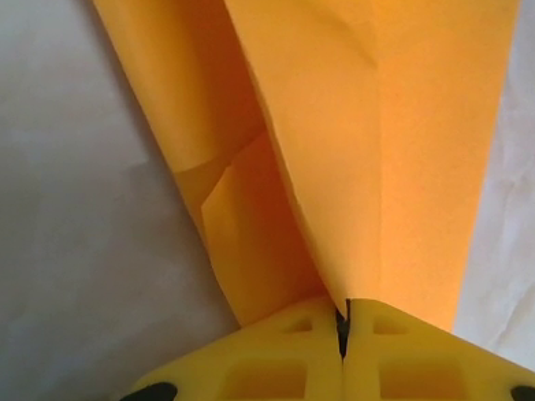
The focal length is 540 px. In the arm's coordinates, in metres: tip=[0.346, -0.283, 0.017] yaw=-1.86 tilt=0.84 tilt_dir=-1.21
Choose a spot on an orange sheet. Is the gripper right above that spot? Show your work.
Orange sheet: pixel (370, 34)
Spot straight below the gripper: (327, 322)
Offset right in the picture ≈ 0.007 m
Offset up in the picture ≈ 0.052 m
Picture right, in the arm's axes = (cos(yaw), sin(yaw)) = (cos(-1.86), sin(-1.86)) = (-0.285, -0.958)
Picture up, in the arm's axes = (-sin(yaw), cos(yaw)) = (0.958, -0.285)
Move = offset right * picture right + offset up * picture up = 0.007 * (-0.285, -0.958) + 0.052 * (0.958, -0.285) = (0.048, -0.022) m
Goal = tip + move = (0.346, -0.283) + (0.048, -0.022) = (0.394, -0.305) m
Distance to move = sqrt(0.048^2 + (-0.022)^2) = 0.053 m
Lined up (within 0.02 m)? 0.053 >= 0.02, so no
